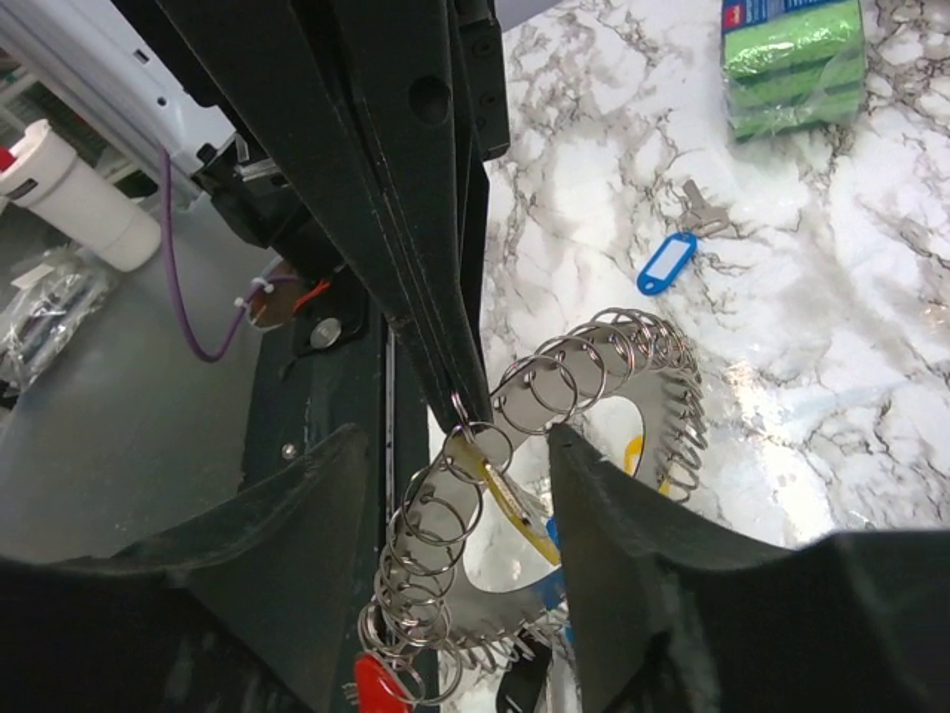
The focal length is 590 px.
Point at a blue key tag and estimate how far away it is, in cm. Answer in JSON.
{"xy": [665, 262], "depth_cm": 36.5}
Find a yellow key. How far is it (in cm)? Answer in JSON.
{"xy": [523, 502], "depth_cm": 16.1}
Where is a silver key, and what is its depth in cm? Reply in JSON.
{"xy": [698, 202], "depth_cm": 38.3}
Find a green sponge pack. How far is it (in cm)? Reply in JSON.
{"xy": [787, 60], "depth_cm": 33.9}
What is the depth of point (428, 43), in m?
0.106
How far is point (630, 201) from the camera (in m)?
0.412
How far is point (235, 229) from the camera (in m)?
0.453
